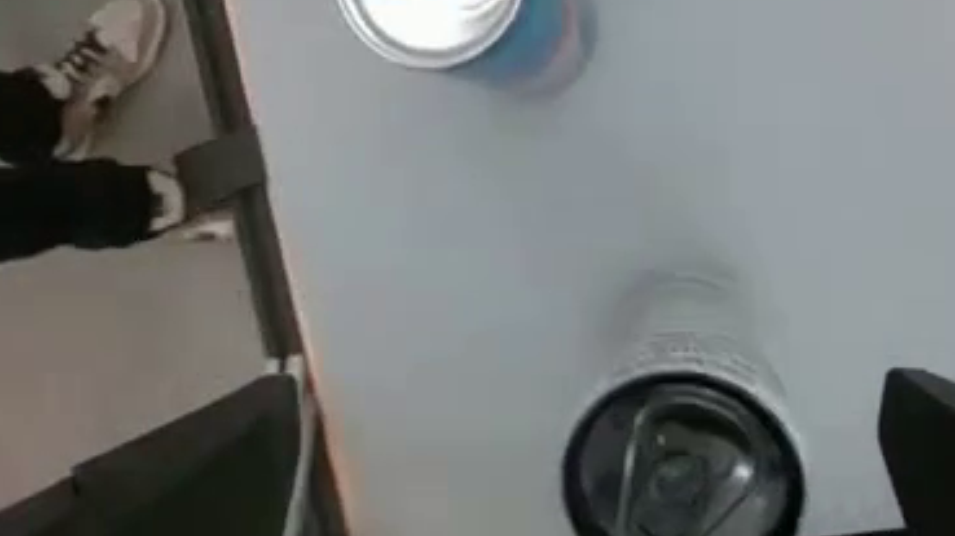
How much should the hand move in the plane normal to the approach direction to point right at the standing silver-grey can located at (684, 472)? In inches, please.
right 1.4 in / down 2.3 in
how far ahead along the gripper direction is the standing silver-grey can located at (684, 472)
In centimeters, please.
7.1 cm
